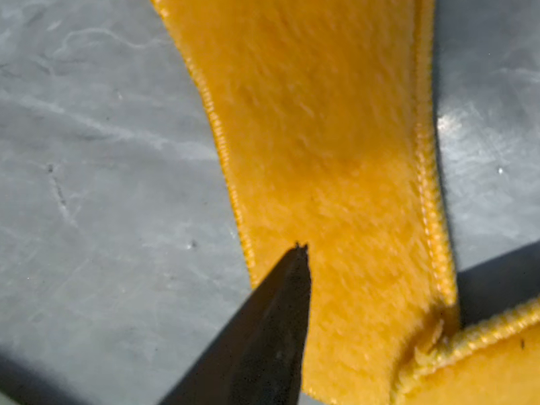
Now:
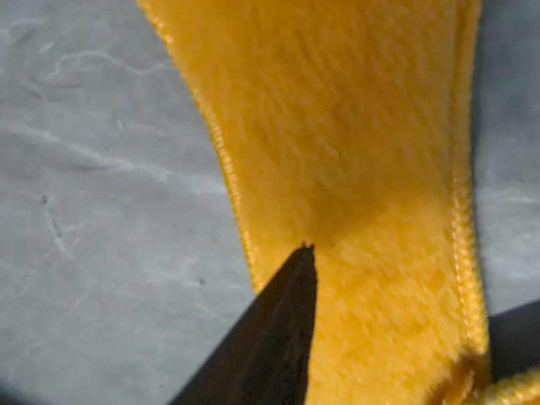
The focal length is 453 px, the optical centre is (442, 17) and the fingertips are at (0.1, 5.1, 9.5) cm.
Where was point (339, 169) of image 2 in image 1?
[316, 128]
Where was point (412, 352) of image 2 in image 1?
[387, 303]
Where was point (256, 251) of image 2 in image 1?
[243, 209]
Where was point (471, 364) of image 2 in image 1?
[441, 314]
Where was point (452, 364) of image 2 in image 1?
[423, 314]
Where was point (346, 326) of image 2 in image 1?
[325, 278]
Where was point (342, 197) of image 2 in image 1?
[319, 153]
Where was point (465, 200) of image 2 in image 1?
[429, 155]
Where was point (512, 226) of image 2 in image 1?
[476, 184]
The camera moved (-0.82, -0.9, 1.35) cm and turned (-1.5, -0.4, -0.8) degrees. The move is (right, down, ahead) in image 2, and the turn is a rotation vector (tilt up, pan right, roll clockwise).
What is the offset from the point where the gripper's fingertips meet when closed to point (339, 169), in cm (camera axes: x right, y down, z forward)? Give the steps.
Same point in image 1: (316, 128)
Lens distortion: small
Corrected for the turn = (316, 128) rotated by (1.5, 0.4, 0.8) degrees = (319, 114)
Disparity in y = 114 − 169 = -55 px
Pixels from centre = 114 − 17 = 97 px
Depth = (focal length × move down − pixels from centre × move ahead) / disparity = (453 × (-0.9) − 97 × 1.35) / (-55) = (-407.7 − 130.95) / (-55) = -538.65 / (-55) = 9.8 cm
Right of the camera ≈ -2.2 cm
Down from the camera ≈ 3.1 cm
From the fingertips = (right, down, depth) − fingertips = (-2.2, 3.1, 9.8) − (0.1, 5.1, 9.5) = (-2.3, -2.0, 0.3) cm
Would the fingertips close on that exact spot? maybe
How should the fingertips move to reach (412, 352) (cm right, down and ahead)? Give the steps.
Same point in image 1: (387, 303)
Lens distortion: small
Corrected for the turn = (387, 303) rotated by (1.5, 0.4, 0.8) degrees = (387, 286)
Disparity in y = 286 − 352 = -66 px
Pixels from centre = 286 − 17 = 269 px
Depth = (focal length × move down − pixels from centre × move ahead) / disparity = (453 × (-0.9) − 269 × 1.35) / (-66) = (-407.7 − 363.15) / (-66) = -770.85 / (-66) = 11.7 cm
Right of the camera ≈ -0.8 cm
Down from the camera ≈ 8.1 cm
From the fingertips = (right, down, depth) − fingertips = (-0.8, 8.1, 11.7) − (0.1, 5.1, 9.5) = (-0.9, 3.0, 2.2) cm
Would the fingertips close on that exact spot? no
